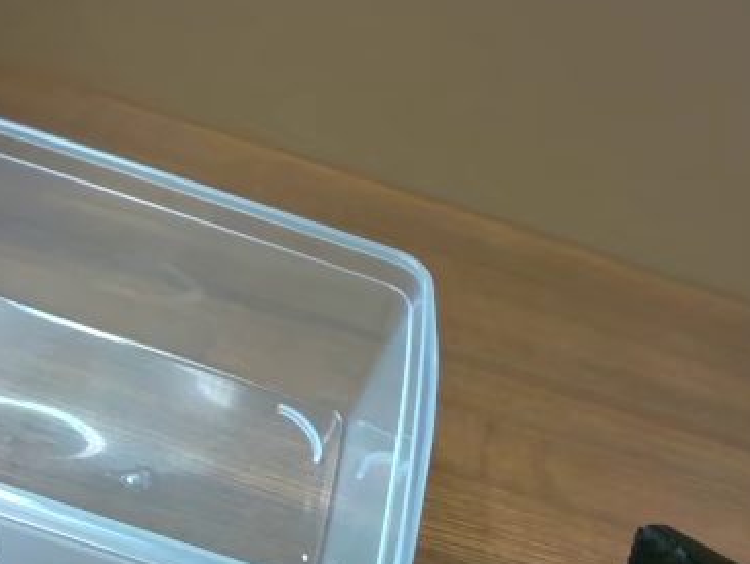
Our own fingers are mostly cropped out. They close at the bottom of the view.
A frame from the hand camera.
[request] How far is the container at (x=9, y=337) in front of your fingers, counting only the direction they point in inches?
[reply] 9.1 in
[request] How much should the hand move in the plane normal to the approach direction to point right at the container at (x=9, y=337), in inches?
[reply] Left 6.2 in and down 3.3 in
